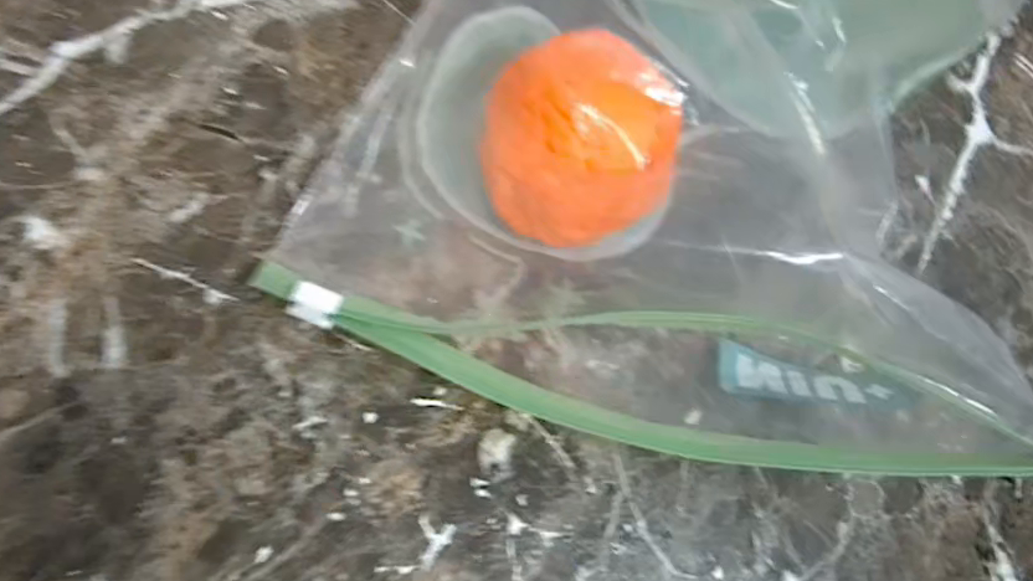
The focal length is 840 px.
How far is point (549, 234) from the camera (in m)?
0.298
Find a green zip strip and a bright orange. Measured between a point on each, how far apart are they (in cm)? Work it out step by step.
Green zip strip: at (420, 340), depth: about 28.7 cm
Bright orange: at (585, 102), depth: about 27.7 cm
Offset in the image plane: about 9.3 cm
Depth offset = 28.7 - 27.7 = 1.0 cm
Total distance = sqrt(offset in the image plane^2 + depth offset^2) = sqrt(9.3^2 + 1.0^2) = 9.4 cm
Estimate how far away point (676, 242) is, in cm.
33.5
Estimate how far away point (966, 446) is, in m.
0.329
